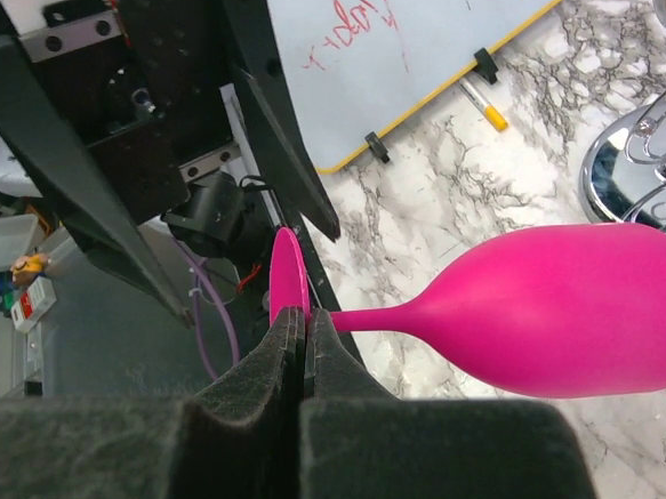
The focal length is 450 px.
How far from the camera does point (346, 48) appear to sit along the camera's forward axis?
50.6cm

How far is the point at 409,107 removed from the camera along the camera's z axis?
1.742 feet

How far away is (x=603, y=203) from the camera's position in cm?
39.9

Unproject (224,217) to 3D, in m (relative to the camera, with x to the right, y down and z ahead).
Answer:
(-0.118, -0.035, 0.488)

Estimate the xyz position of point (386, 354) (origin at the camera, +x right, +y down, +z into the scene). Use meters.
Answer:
(0.056, 0.110, 0.467)

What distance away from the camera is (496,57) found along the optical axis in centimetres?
53.2

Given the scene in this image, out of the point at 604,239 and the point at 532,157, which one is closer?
the point at 604,239

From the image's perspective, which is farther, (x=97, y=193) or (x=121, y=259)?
(x=121, y=259)

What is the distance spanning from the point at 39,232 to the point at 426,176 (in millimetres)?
2321

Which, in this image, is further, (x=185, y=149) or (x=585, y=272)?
(x=185, y=149)

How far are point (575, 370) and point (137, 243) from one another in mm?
176

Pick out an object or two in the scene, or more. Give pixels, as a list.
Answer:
- pink wine glass (562,314)

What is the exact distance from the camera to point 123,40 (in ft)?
0.621

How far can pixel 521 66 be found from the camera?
511 mm

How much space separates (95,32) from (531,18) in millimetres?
475

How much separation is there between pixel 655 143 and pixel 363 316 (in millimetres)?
366

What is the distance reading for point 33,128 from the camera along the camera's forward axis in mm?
161

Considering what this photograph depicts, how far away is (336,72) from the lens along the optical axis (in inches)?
20.28
